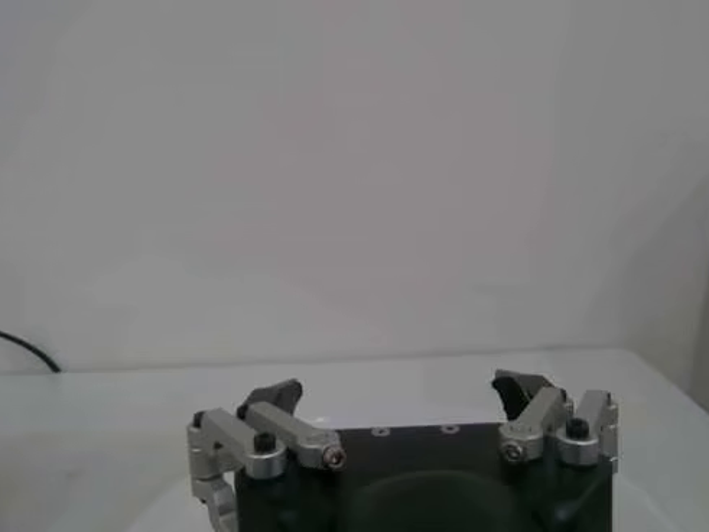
Need depth of point (x=461, y=370) from the camera. Use a full sentence. Point (x=461, y=370) has a depth from the camera of 529 mm.
Please give distance of point (x=406, y=33) from point (x=537, y=265). Use a full sentence. The estimated distance from point (x=537, y=265) to point (x=406, y=33) is 288 mm.
Tell me the distance from the viewpoint to point (x=537, y=265). Use a full sentence. The photo places point (x=537, y=265) at a depth of 537 mm.
